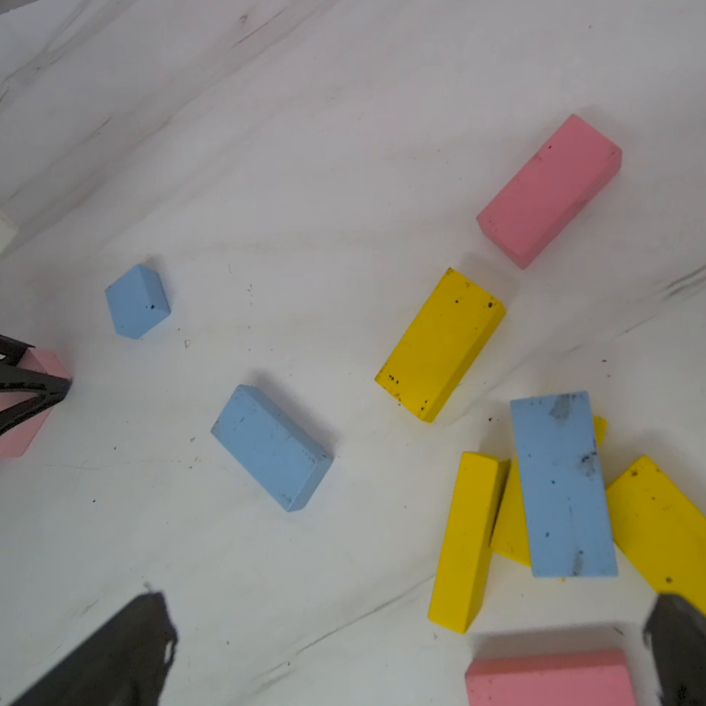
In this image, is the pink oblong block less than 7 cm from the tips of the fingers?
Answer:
no
